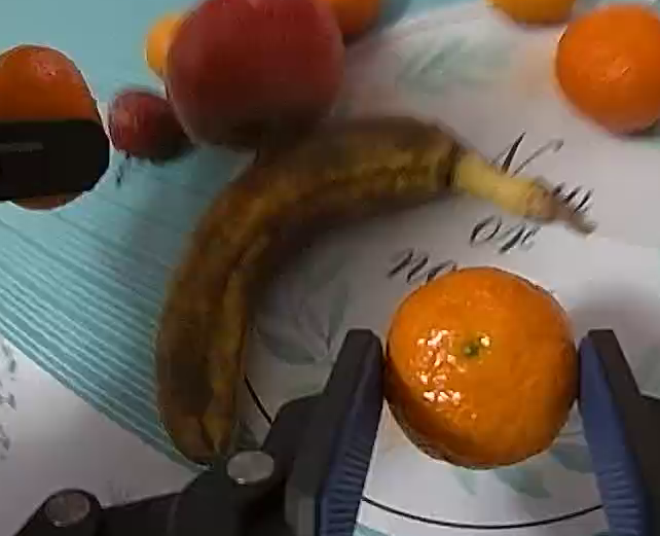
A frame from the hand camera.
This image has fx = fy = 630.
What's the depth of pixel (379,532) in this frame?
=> Roughly 0.174 metres
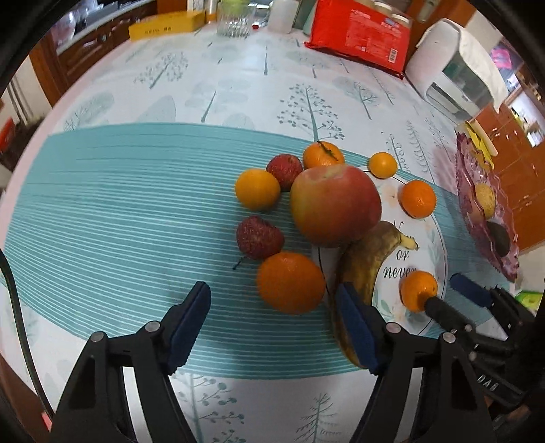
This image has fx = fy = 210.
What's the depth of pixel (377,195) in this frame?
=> Roughly 0.131 metres
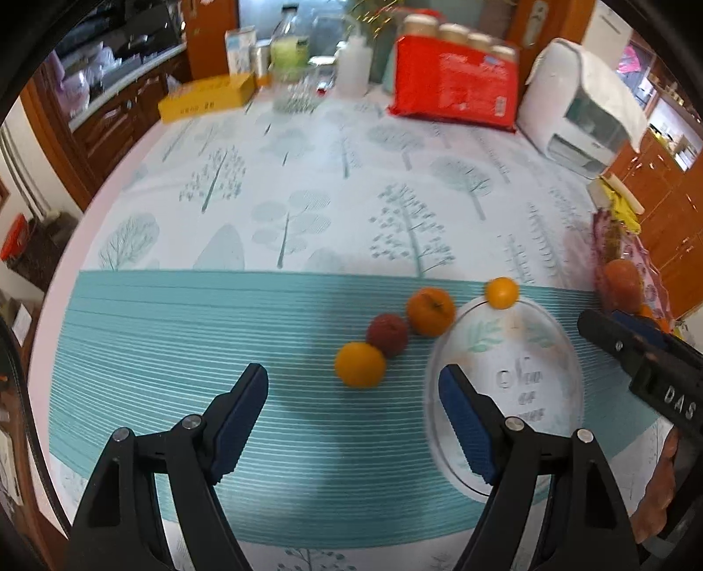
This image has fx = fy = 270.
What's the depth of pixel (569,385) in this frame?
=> Roughly 0.203 metres
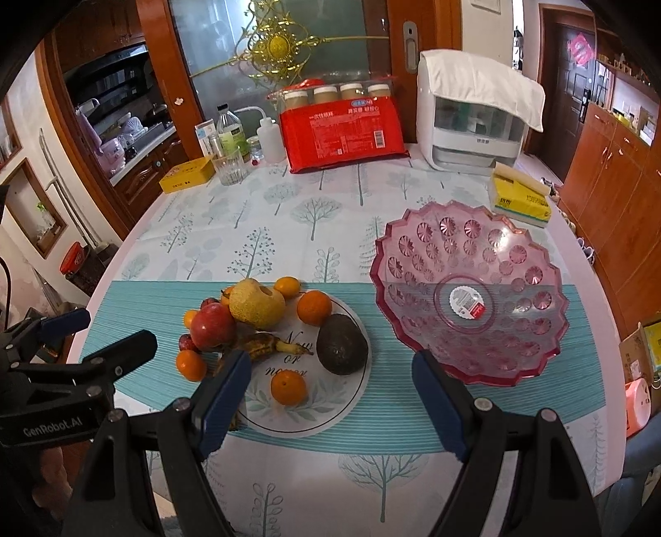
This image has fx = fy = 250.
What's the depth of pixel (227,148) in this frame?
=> Roughly 0.597 metres
